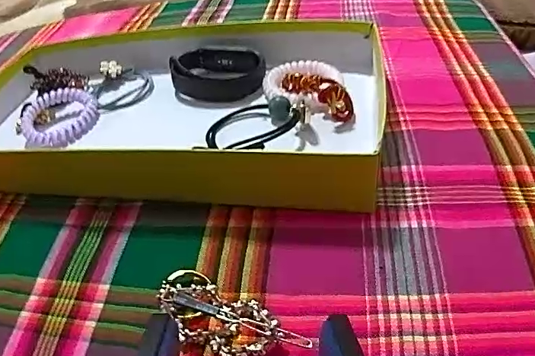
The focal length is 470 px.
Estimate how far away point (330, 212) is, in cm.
21.1
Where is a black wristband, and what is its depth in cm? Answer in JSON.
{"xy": [212, 79], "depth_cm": 28.2}
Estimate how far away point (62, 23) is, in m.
0.495
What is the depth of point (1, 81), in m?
0.324
